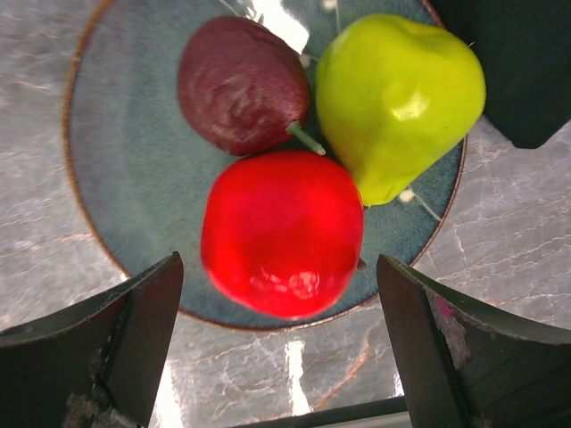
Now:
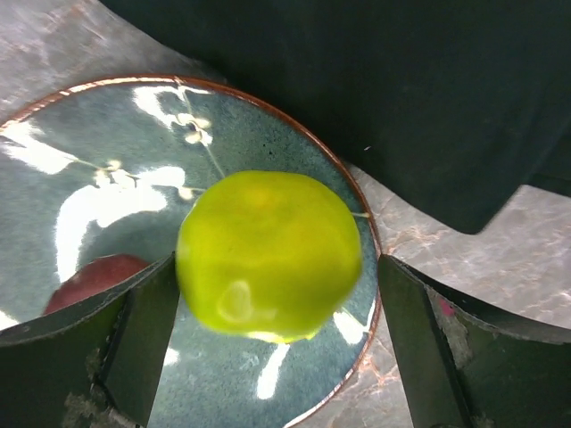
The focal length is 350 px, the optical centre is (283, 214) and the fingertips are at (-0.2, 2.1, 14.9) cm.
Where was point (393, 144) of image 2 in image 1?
[493, 43]
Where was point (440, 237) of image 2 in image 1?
[497, 156]
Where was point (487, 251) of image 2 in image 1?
[532, 177]
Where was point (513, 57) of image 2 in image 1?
out of view
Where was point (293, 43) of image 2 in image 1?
out of view
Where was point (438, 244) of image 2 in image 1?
[495, 162]
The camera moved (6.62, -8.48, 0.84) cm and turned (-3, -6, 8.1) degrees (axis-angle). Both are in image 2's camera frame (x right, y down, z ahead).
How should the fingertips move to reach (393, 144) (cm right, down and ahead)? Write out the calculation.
In image 1: (493, 43)
Lens distortion: small
Corrected for the turn = (493, 43) rotated by (3, 6, -8.1) degrees = (523, -27)
Parallax in y = -27 - 144 = -171 px
Pixels from centre = -27 - 214 = -241 px
Depth = (focal length · move down - pixels from centre · move ahead) / parallax = (350 · (-8.48) - (-241) · 0.84) / (-171) = (-2968 - (-202.44)) / (-171) = -2765.56 / (-171) = 16.2 cm
Right of the camera = (x - centre x) · depth / focal length = (393 - 283) · 16.2 / 350 = 5.1 cm
Down from the camera = (y - centre y) · depth / focal length = (144 - 214) · 16.2 / 350 = -3.2 cm
From the fingertips = (right, down, depth) - fingertips = (5.1, -3.2, 16.2) - (-0.2, 2.1, 14.9) = (5.3, -5.3, 1.3) cm
Between the fingers? no
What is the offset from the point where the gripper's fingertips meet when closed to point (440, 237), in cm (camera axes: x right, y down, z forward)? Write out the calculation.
In image 1: (497, 156)
Lens distortion: small
Corrected for the turn = (497, 156) rotated by (3, 6, -8.1) degrees = (541, 97)
Parallax in y = 97 - 237 = -140 px
Pixels from centre = 97 - 214 = -117 px
Depth = (focal length · move down - pixels from centre · move ahead) / parallax = (350 · (-8.48) - (-117) · 0.84) / (-140) = (-2968 - (-98.28)) / (-140) = -2869.72 / (-140) = 20.5 cm
Right of the camera = (x - centre x) · depth / focal length = (440 - 283) · 20.5 / 350 = 9.2 cm
Down from the camera = (y - centre y) · depth / focal length = (237 - 214) · 20.5 / 350 = 1.3 cm
From the fingertips = (right, down, depth) - fingertips = (9.2, 1.3, 20.5) - (-0.2, 2.1, 14.9) = (9.4, -0.8, 5.6) cm
Between the fingers? no
